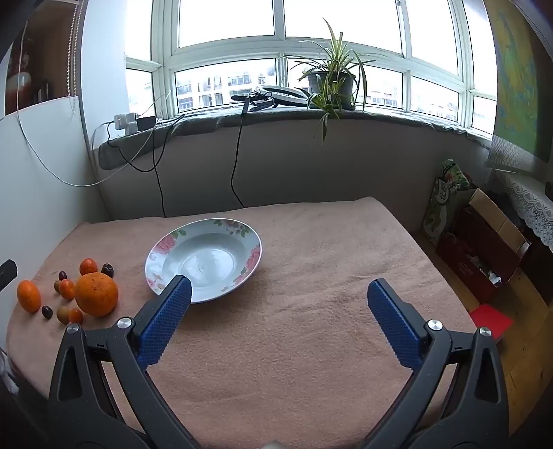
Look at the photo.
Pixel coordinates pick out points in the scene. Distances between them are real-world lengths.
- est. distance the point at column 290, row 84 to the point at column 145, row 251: 1.193 m
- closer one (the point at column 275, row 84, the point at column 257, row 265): the point at column 257, row 265
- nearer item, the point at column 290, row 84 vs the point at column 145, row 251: the point at column 145, row 251
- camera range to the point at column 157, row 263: 0.278 m
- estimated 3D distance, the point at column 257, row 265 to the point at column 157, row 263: 0.156 m
